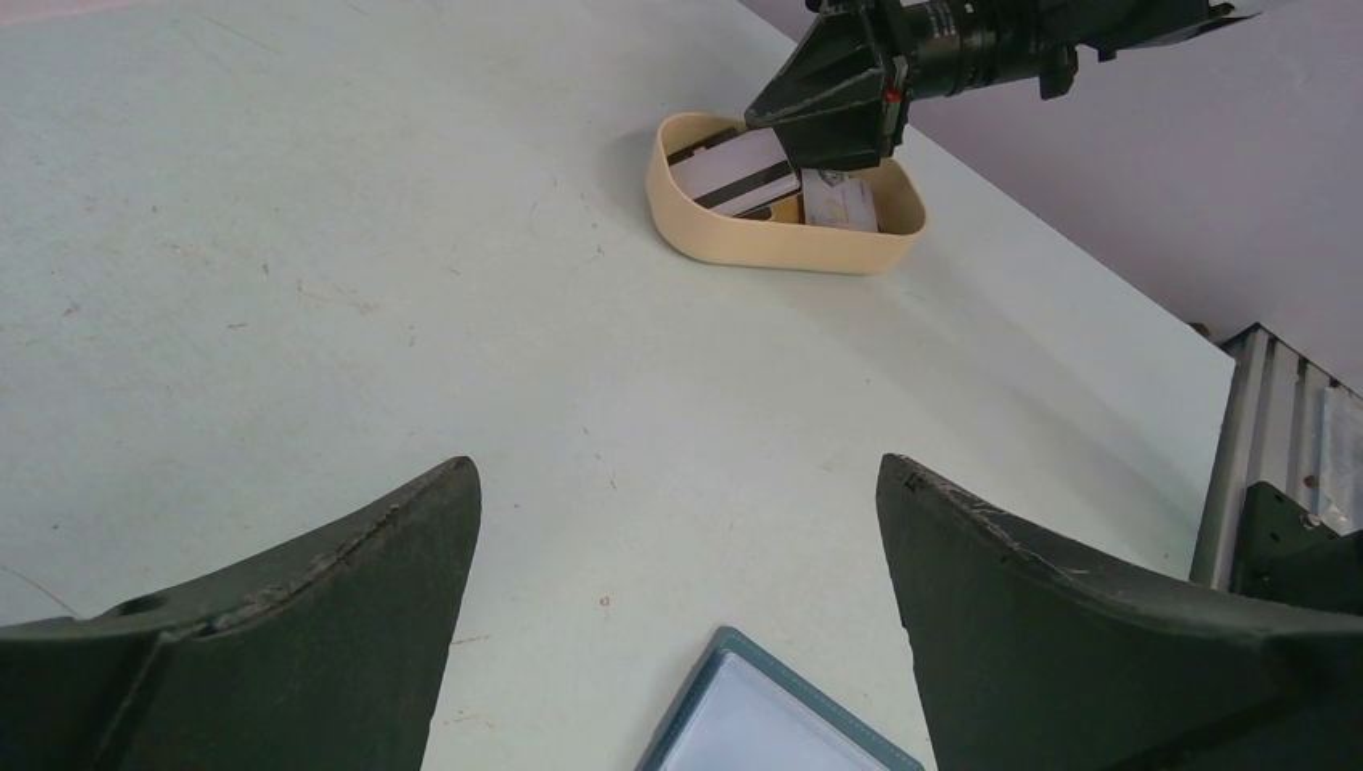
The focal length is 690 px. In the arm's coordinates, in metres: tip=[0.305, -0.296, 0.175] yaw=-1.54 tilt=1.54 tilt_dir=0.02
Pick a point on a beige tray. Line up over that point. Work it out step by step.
Beige tray: pixel (717, 240)
Where the gripper would land: (560, 675)
Gap right in the picture ≈ 0.063 m
Gap up in the picture ≈ 0.246 m
Picture right, in the arm's axes = (cos(yaw), sin(yaw)) = (cos(-1.54), sin(-1.54)) = (0.031, -1.000)
Picture up, in the arm's axes = (-sin(yaw), cos(yaw)) = (1.000, 0.031)
Move = gap right · picture right + gap up · picture up = 0.063 · (0.031, -1.000) + 0.246 · (1.000, 0.031) = (0.248, -0.055) m
Target = tip + move = (0.305, -0.296) + (0.248, -0.055) = (0.553, -0.351) m
Length of the move = √(0.248² + (-0.055)²) = 0.254 m
Lined up before the move (within 0.02 m)? 0.254 ≥ 0.02, so no
